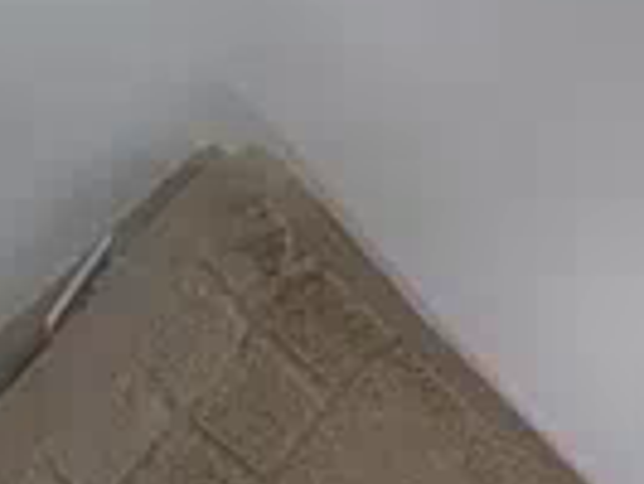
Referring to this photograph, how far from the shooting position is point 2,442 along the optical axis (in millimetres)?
274

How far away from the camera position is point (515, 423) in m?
0.33

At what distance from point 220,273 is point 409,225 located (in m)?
0.06

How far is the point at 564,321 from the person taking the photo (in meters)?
0.35

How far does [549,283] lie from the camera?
347 mm

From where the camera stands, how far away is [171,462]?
0.29 metres

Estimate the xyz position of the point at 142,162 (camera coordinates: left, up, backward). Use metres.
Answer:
(0.045, 0.021, -0.298)

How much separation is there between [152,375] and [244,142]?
6.9cm

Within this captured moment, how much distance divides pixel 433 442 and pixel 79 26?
0.499 feet

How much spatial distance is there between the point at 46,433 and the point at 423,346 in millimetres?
106

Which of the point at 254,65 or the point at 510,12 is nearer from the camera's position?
the point at 254,65

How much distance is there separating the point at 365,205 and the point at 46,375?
3.89 inches

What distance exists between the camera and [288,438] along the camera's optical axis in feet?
0.99

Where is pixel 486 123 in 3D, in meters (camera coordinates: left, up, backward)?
(-0.054, 0.039, -0.345)

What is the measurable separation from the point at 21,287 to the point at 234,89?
0.255 feet

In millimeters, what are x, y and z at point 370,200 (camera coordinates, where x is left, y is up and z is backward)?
(-16, 12, -323)

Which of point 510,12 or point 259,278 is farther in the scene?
point 510,12

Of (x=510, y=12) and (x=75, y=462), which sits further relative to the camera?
(x=510, y=12)

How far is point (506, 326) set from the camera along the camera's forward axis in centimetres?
33.7

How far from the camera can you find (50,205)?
0.29 meters

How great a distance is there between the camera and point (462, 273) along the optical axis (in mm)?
333
